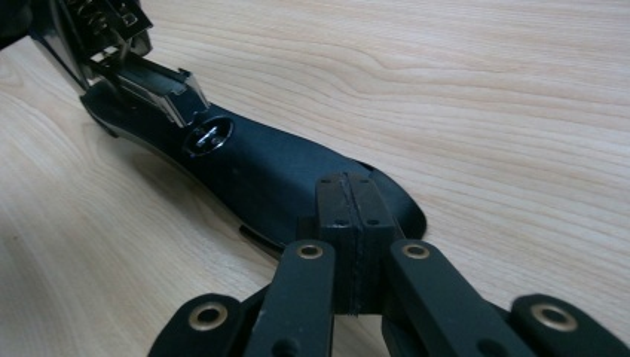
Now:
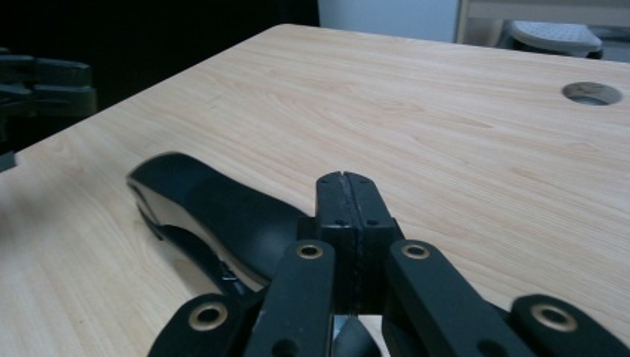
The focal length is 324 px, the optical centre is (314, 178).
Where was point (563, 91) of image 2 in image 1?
out of view
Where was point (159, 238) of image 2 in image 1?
[114, 136]
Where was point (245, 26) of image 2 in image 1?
out of view
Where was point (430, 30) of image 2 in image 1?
out of view
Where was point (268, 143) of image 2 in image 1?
[244, 19]
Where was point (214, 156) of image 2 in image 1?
[179, 44]
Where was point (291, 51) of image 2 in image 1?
out of view
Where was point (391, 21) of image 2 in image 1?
out of view
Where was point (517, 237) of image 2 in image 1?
[604, 58]
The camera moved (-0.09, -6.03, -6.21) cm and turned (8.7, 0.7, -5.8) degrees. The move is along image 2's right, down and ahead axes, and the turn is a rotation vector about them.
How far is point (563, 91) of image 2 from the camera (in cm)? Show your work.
Match in image 1: out of view, so can't triangulate
Depth ≈ 34.6 cm
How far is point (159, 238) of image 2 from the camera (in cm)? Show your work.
Match in image 1: (114, 136)
Lens distortion: small
Corrected for the turn = (114, 136) rotated by (-8.7, -0.7, 5.8) degrees = (114, 165)
Shift in y = 165 − 238 = -73 px
Pixels from centre = 165 − 178 = -13 px
Depth = (focal length × move down − pixels from centre × move ahead) ÷ shift = (324 × (-6.03) − (-13) × (-6.21)) ÷ (-73) = (-1953.72 − 80.73) ÷ (-73) = -2034.45 ÷ (-73) = 27.9 cm
